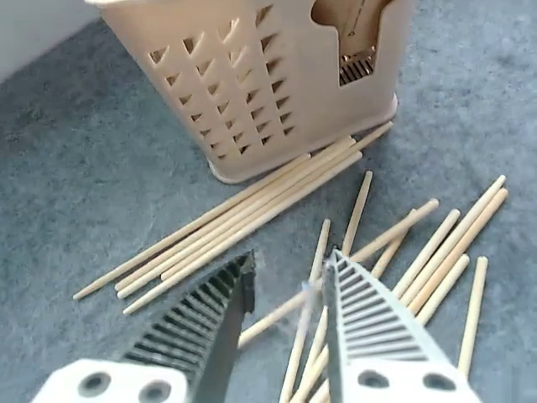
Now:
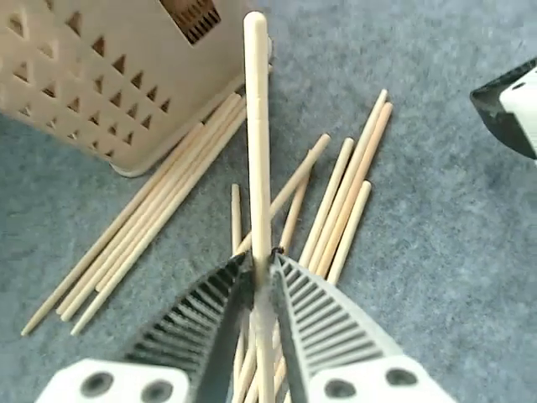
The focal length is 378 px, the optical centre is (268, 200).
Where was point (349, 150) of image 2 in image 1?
[453, 221]
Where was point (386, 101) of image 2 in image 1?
[502, 186]
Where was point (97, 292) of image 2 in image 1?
[161, 280]
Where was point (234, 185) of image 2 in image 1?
[326, 220]
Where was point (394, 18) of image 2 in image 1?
[524, 112]
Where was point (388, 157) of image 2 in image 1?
[492, 239]
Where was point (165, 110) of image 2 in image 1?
[286, 133]
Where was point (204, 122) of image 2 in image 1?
[312, 154]
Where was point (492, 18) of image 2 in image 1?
out of view
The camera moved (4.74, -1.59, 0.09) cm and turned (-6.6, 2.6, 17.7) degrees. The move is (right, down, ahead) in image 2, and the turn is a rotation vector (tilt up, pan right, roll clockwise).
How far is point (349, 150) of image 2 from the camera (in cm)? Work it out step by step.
Same point in image 1: (453, 221)
Lens distortion: small
Corrected for the turn = (453, 221) rotated by (6.6, -2.6, -17.7) degrees = (425, 124)
Disparity in x = 425 - 349 = 76 px
Pixels from centre = 425 - 268 = 157 px
Depth = (focal length · move right - pixels from centre · move ahead) / disparity = (378 · 4.74 - 157 · 0.09) / 76 = (1791.72 - 14.13) / 76 = 1777.59 / 76 = 23.4 cm
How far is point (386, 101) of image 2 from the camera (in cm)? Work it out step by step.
Same point in image 1: (502, 186)
Lens distortion: small
Corrected for the turn = (502, 186) rotated by (6.6, -2.6, -17.7) degrees = (462, 76)
Disparity in x = 462 - 386 = 76 px
Pixels from centre = 462 - 268 = 194 px
Depth = (focal length · move right - pixels from centre · move ahead) / disparity = (378 · 4.74 - 194 · 0.09) / 76 = (1791.72 - 17.46) / 76 = 1774.26 / 76 = 23.3 cm
